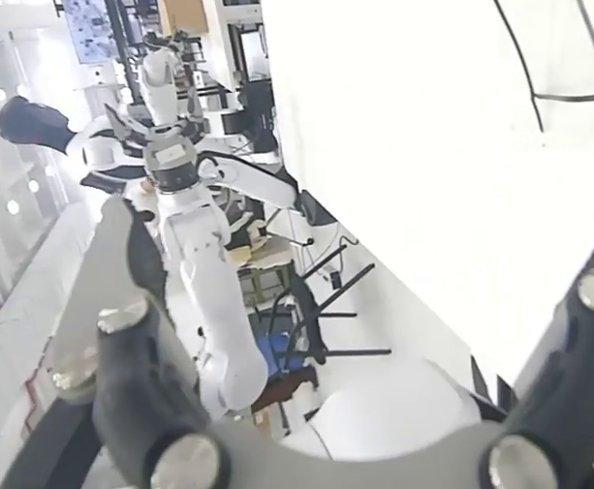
the surface at [153, 313] z-depth:
94 millimeters
the surface at [273, 46] z-depth:
748 millimeters
the surface at [253, 227] z-depth:
3658 millimeters
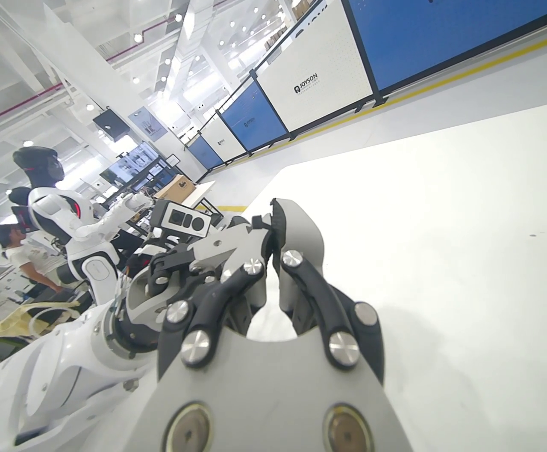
the surface at [339, 250] z-depth:
297 millimeters
the surface at [91, 340] z-depth:
173 millimeters
the surface at [433, 203] z-depth:
258 millimeters
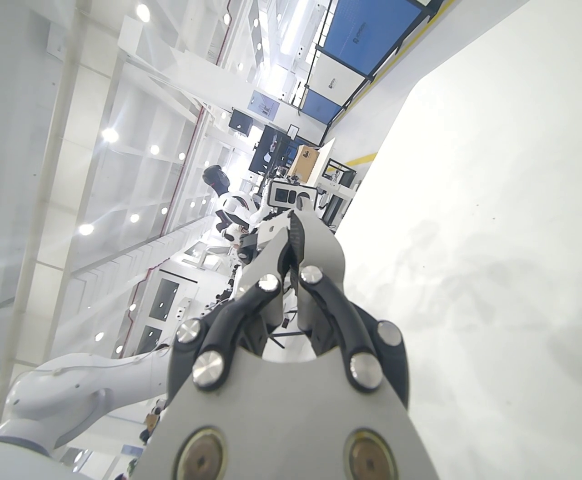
the surface at [89, 28] z-depth:
2194 millimeters
the surface at [454, 366] z-depth:
195 millimeters
the surface at [464, 305] z-depth:
210 millimeters
